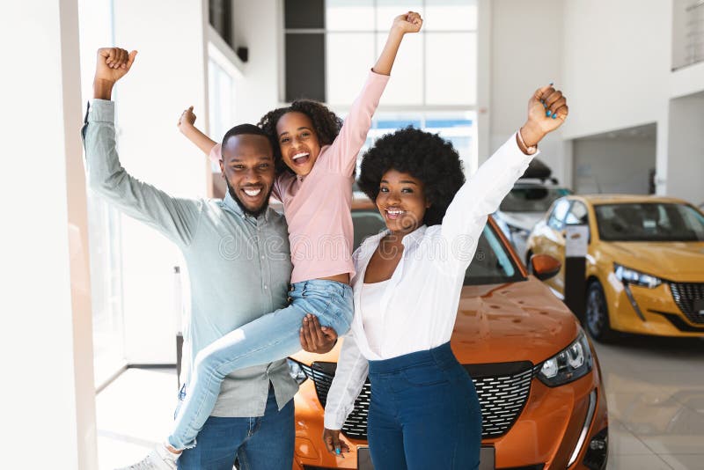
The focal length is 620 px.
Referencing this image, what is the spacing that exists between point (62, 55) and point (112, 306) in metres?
4.38

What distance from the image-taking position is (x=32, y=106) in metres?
1.63

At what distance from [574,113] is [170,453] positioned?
17034 millimetres

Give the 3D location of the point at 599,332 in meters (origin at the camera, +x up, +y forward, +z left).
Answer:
(-0.96, 6.12, -2.44)

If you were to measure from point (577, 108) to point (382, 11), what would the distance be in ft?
20.5

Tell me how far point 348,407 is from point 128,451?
7.42 ft

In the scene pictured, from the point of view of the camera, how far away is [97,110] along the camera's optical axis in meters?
1.64

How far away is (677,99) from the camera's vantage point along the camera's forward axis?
11.1 m

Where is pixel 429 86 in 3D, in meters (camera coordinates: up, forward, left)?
(4.34, 18.14, -2.25)

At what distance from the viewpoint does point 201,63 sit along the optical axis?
5.48m

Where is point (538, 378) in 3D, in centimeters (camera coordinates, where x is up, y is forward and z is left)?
(-60, 261, -78)

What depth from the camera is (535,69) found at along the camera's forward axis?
18.3 meters

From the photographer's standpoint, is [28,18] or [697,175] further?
[697,175]

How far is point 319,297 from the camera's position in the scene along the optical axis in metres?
1.89

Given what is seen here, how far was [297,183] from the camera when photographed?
2271 mm

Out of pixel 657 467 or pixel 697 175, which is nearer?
pixel 657 467

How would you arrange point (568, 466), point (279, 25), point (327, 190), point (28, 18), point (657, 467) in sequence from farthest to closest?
point (279, 25) > point (657, 467) > point (568, 466) > point (327, 190) > point (28, 18)

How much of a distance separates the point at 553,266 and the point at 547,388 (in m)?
1.21

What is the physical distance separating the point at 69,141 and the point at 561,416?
2.09 m

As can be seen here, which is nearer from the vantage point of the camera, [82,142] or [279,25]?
[82,142]

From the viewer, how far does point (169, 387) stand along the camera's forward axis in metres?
4.98

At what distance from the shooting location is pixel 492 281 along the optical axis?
3.48 m

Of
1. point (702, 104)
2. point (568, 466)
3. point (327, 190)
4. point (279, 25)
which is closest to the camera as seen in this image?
point (327, 190)
